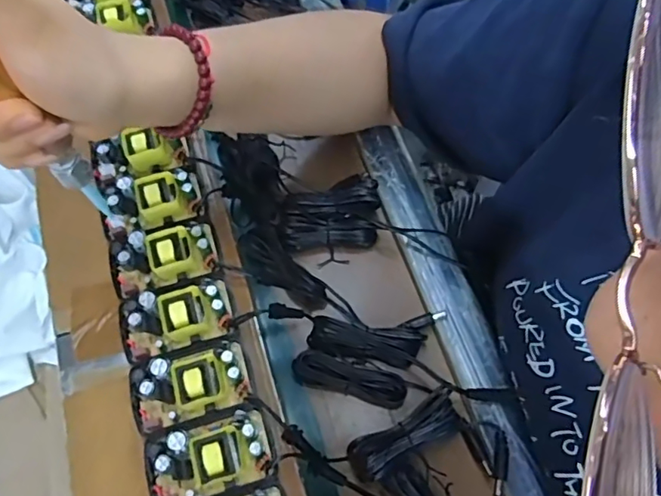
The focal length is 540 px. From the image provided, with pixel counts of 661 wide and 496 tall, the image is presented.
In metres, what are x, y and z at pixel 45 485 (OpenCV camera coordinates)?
(-0.186, 0.155, 0.347)

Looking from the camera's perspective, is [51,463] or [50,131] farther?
[51,463]

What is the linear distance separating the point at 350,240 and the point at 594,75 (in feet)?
0.68

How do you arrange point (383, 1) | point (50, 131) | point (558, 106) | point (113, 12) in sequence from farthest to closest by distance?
point (383, 1)
point (113, 12)
point (558, 106)
point (50, 131)

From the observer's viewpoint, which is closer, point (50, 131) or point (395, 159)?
point (50, 131)

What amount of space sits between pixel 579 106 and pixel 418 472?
225 millimetres

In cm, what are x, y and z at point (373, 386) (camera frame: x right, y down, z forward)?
(2.9, 9.2, 35.7)

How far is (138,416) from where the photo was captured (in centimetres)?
30.7

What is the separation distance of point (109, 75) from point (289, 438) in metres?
0.21

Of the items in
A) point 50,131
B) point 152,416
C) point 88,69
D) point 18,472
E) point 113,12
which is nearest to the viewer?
point 88,69

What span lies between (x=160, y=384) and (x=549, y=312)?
22.7 centimetres

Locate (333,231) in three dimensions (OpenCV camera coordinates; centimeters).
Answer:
(0.2, -1.2, 40.6)

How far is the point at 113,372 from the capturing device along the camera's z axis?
32.4 centimetres

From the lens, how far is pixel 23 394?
14.14 inches

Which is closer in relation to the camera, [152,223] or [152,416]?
[152,416]

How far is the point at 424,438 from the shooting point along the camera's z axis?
0.34 metres

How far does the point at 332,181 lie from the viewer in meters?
0.45

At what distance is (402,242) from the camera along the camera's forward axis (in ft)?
1.34

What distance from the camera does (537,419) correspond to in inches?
13.10

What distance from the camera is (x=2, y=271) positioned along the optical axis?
1.112 feet

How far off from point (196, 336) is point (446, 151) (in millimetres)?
214

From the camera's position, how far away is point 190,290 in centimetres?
32.7

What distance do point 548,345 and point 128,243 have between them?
0.27 metres
